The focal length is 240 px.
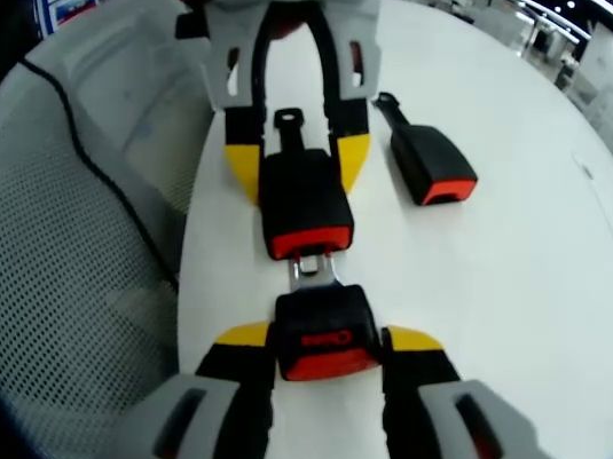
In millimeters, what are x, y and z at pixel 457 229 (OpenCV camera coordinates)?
(113, 1, 157)

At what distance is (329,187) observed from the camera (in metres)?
0.140

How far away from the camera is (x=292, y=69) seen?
275 mm

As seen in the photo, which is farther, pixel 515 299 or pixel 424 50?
pixel 424 50

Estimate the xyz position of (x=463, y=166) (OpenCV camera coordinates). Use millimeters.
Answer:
(114, -45, 146)

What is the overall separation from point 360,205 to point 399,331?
9.5cm

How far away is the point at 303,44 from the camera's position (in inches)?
13.07

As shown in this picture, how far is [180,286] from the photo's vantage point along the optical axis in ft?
0.466

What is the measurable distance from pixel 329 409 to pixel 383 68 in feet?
1.280

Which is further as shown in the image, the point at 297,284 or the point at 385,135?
the point at 385,135

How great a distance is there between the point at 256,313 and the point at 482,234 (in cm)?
17.5

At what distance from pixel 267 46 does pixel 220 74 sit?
3.3cm

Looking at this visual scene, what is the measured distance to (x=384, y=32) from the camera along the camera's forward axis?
39.6 centimetres

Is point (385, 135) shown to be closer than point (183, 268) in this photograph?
No

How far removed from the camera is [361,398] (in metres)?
0.109

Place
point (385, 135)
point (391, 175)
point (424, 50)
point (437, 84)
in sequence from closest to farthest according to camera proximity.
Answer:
1. point (391, 175)
2. point (385, 135)
3. point (437, 84)
4. point (424, 50)

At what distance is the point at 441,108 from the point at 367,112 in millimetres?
183

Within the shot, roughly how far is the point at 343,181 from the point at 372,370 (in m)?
0.117

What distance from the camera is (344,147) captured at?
13.9cm

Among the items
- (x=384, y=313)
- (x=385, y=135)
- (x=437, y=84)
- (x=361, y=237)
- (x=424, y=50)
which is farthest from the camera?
(x=424, y=50)

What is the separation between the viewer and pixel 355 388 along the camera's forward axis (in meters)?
0.113

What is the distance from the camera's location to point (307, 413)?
0.106 metres

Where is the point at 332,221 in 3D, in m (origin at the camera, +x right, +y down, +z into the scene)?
(0.014, -0.004, 0.128)
